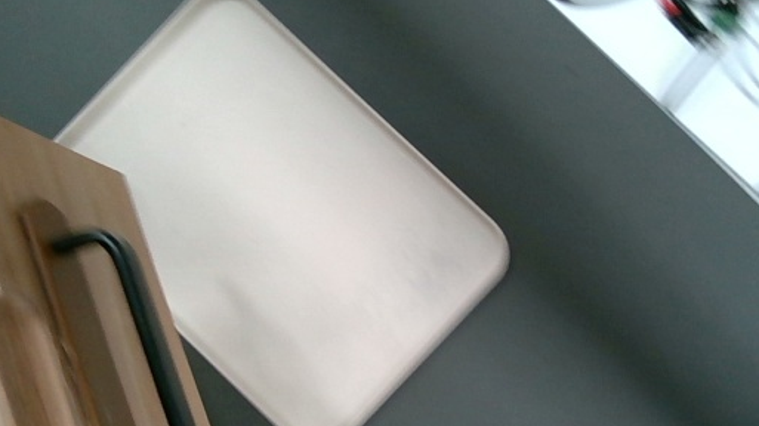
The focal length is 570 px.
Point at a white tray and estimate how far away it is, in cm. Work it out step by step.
Position in the image: (321, 256)
Edges: (118, 71), (421, 359)
Span in pixels = sqrt((421 - 118)^2 + (359 - 71)^2) = 418 px
Physical span ≈ 39.1 cm
Depth = focal length * physical span / span in pixels = 570 * 39.1 / 418 = 53.3 cm
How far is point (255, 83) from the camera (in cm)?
53.1
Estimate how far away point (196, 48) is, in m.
0.532
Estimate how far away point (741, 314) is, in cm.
52.7
